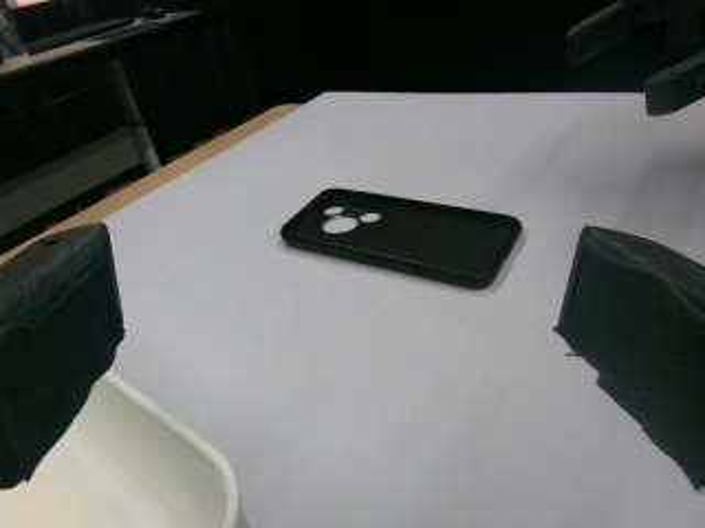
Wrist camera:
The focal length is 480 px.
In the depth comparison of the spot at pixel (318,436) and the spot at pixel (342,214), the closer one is the spot at pixel (318,436).
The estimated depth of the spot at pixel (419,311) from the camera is 29.6 cm.
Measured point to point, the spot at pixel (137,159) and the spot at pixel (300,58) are 79.2 cm apart.
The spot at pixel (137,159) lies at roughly 185.1 cm from the camera.
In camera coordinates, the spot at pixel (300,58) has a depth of 156.8 cm.
